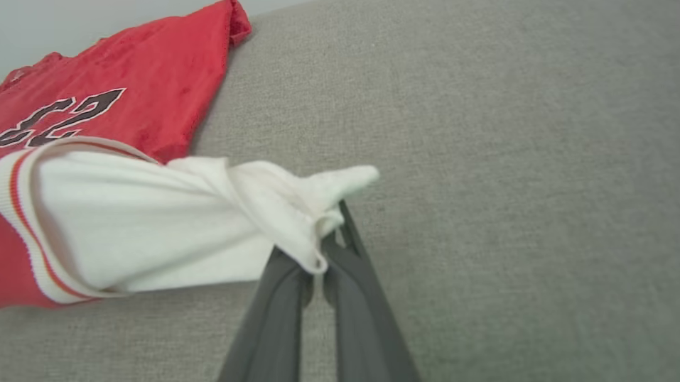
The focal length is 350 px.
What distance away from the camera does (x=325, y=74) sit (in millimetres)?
247

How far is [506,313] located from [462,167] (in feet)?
0.244

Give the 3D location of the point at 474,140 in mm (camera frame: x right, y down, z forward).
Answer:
(73, -28, 195)

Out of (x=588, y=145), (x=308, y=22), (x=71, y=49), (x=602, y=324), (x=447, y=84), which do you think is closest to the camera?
(x=602, y=324)

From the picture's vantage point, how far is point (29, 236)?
0.107 metres

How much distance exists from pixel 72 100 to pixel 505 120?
35.0 centimetres

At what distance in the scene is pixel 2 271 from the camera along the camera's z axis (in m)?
0.118

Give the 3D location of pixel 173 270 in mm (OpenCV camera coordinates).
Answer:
(-58, 28, 118)

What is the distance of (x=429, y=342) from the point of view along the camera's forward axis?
5.69 inches

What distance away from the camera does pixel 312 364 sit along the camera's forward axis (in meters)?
0.143

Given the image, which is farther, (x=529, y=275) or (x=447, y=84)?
(x=447, y=84)

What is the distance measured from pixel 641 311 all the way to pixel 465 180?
86mm

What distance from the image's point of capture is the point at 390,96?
0.223 meters

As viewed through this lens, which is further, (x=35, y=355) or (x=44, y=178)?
(x=35, y=355)

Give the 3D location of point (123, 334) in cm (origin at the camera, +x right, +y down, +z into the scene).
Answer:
(-10.5, 7.0, 16.2)

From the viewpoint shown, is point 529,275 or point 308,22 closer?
point 529,275

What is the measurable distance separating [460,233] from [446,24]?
6.92 inches

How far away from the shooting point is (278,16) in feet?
1.064

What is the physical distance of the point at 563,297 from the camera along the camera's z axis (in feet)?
0.481

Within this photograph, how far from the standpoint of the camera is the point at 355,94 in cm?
22.9

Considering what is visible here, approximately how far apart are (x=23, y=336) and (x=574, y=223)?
28.1 centimetres

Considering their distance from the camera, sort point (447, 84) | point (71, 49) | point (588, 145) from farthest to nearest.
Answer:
point (71, 49) → point (447, 84) → point (588, 145)

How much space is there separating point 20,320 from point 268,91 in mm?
202
